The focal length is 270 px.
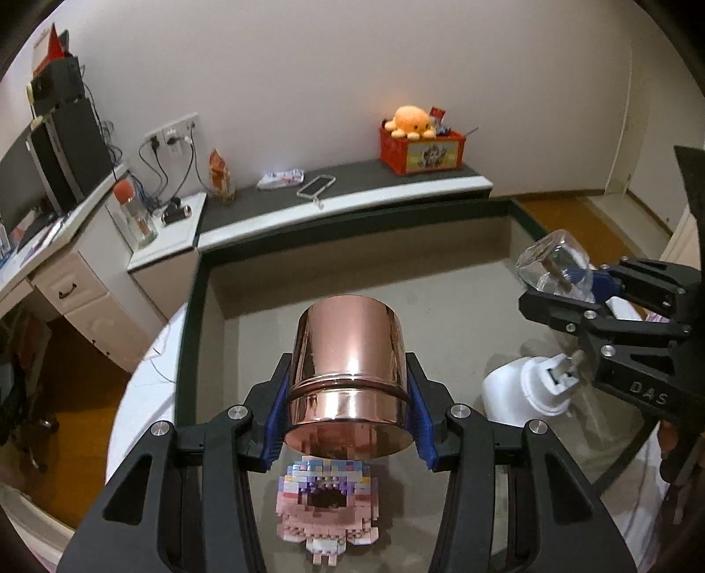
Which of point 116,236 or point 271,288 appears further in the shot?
point 116,236

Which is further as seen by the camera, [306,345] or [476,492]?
[306,345]

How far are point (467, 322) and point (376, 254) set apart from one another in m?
0.09

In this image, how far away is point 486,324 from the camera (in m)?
0.19

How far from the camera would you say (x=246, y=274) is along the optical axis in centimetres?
20.1

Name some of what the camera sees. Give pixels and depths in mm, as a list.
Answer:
- cup (350,374): 71 mm
- brick toy (326,498): 102 mm
- plug (524,390): 107 mm
- tray (440,304): 205 mm

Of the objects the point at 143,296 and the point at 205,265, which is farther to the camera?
the point at 143,296

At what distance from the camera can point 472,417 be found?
0.215ft

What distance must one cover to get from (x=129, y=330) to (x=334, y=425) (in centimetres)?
103.5

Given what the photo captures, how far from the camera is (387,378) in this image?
0.07 m

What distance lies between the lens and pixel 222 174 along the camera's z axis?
0.89 metres

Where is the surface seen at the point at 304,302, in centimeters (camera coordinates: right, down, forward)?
(-3.3, 0.9, 21.6)

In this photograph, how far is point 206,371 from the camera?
0.15 meters

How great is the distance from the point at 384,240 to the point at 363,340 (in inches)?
5.64

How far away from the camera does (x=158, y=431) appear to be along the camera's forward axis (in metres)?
0.05

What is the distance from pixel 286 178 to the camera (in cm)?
100.4

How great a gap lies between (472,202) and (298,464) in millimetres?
229

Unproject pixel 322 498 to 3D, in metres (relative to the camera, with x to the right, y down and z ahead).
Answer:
(-0.011, 0.100, 0.102)
